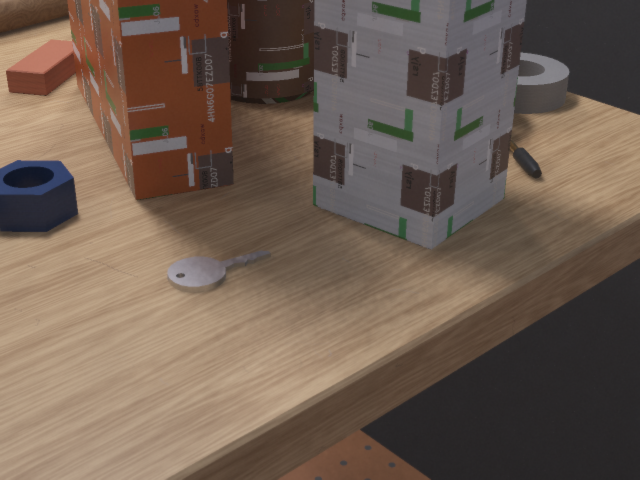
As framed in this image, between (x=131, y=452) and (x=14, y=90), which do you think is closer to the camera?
(x=131, y=452)

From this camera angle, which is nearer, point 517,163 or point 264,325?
point 264,325

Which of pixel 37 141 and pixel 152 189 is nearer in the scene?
pixel 152 189

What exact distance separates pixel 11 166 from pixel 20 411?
0.17 m

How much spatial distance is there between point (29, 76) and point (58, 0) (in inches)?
6.21

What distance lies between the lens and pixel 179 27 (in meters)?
0.47

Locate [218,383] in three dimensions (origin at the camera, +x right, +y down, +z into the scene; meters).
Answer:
(-0.039, 0.055, 0.376)

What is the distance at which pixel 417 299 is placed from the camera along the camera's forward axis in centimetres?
42.8

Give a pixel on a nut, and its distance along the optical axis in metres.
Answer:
(38, 200), 0.469 metres

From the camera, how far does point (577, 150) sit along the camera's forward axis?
1.864ft

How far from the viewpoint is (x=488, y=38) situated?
44.4 centimetres

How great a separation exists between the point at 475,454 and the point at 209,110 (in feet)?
3.11

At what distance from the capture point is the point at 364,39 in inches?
17.42

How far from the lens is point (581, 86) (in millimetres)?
1017

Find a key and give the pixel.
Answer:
[207, 271]

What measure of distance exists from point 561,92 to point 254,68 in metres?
0.19

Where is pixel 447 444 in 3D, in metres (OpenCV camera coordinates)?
(0.178, 0.285, 1.375)

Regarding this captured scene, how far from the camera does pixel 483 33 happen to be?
0.44 meters

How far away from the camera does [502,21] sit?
1.473 feet
